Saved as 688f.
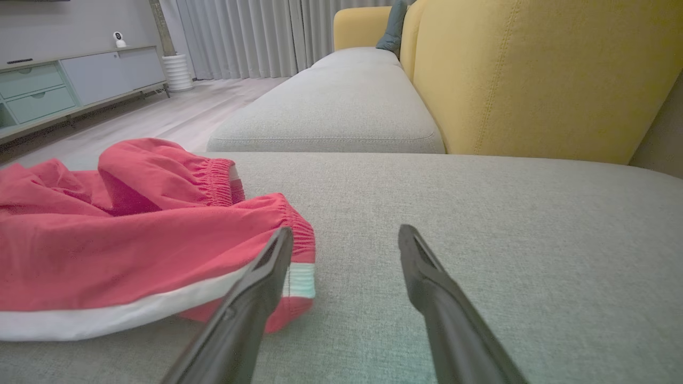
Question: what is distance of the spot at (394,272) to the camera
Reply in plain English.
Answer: The camera is 18.5 cm from the spot at (394,272).

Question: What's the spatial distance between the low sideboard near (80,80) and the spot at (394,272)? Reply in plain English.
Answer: I'd say 275.1 cm.

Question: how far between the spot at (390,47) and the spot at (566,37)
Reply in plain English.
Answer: approx 194.6 cm

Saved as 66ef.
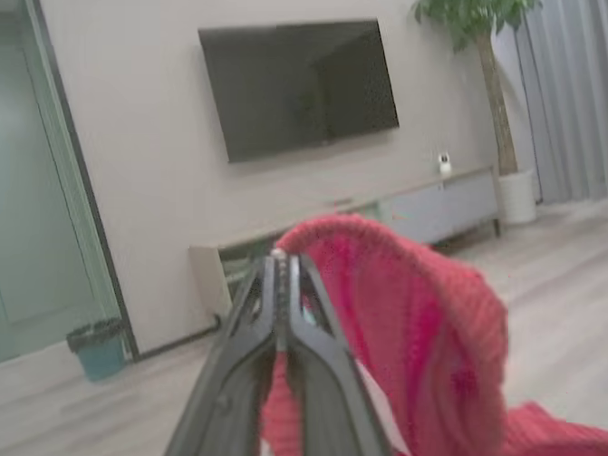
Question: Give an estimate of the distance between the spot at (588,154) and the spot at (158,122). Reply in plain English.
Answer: Best guess: 313.4 cm.

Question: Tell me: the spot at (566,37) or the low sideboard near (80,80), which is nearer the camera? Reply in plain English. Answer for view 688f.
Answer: That would be the spot at (566,37).

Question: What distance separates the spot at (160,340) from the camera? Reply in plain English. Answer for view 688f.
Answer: Estimated at 15.5 cm.

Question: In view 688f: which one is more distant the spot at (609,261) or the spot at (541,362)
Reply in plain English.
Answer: The spot at (609,261), it's more distant.

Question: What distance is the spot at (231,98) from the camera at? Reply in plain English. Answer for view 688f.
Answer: Roughly 250.6 cm from the viewpoint.

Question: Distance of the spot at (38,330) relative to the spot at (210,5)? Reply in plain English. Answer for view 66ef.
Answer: 227.8 cm

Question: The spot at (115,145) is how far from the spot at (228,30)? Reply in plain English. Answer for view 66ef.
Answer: They're about 86.3 cm apart.

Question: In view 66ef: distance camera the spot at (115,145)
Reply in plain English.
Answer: Roughly 215.5 cm.

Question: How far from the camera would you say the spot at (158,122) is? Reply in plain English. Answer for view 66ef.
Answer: It's 226.3 cm away.

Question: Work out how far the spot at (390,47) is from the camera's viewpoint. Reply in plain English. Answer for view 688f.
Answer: Roughly 200.7 cm.

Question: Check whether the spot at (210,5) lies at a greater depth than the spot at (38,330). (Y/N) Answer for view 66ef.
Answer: N

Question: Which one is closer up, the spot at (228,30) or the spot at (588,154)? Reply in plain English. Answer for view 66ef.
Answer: I'd say the spot at (228,30).

